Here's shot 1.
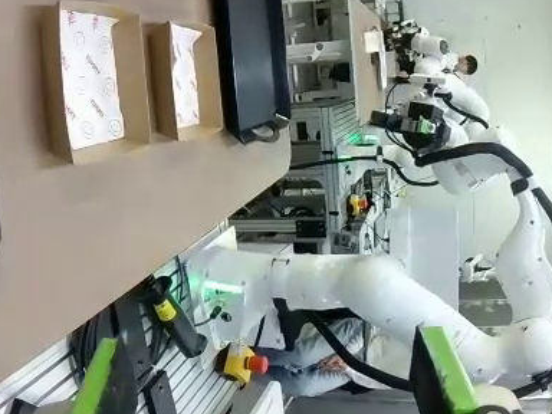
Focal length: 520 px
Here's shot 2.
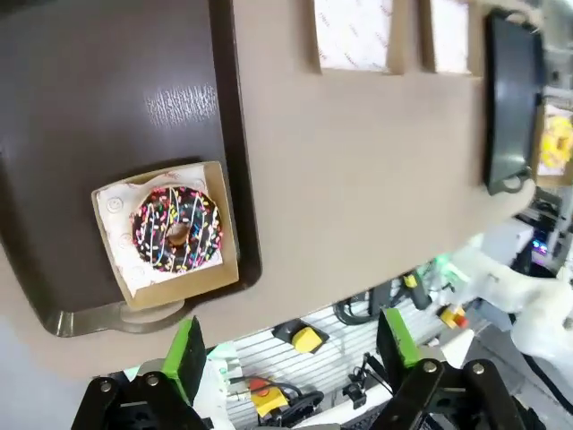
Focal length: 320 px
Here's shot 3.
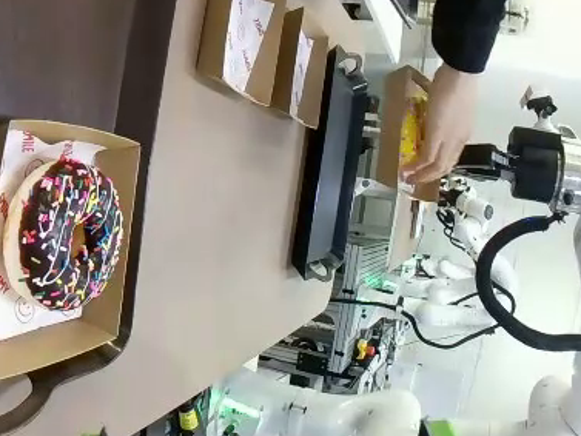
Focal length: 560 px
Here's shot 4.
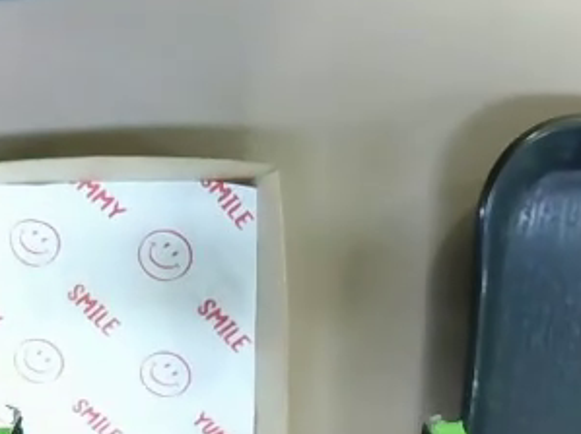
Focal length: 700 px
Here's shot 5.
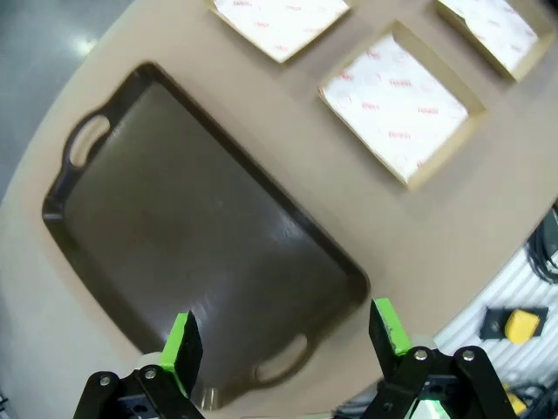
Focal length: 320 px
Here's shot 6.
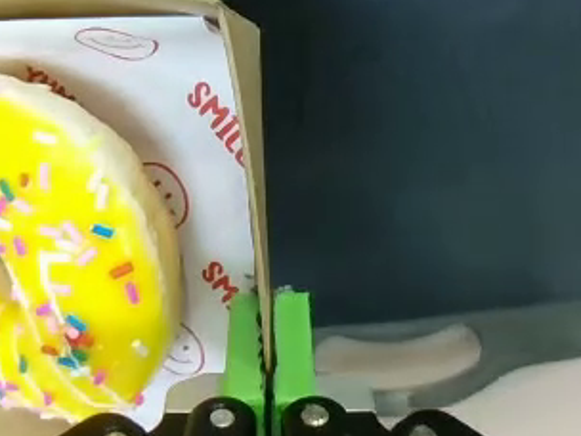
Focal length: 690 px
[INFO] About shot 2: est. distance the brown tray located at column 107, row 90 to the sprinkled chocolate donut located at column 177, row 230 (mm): 159
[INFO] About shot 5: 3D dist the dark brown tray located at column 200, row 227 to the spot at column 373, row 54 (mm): 282
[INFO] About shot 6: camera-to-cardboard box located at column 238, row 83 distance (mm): 133
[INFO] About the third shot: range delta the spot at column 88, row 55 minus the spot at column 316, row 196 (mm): -529
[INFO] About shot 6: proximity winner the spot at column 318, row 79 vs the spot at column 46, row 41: spot at column 46, row 41
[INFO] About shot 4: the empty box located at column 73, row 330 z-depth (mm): 230
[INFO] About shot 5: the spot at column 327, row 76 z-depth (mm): 321
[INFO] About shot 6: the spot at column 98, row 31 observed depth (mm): 135
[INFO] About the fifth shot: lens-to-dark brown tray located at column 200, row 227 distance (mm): 359
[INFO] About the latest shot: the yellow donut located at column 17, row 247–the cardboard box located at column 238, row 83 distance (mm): 61
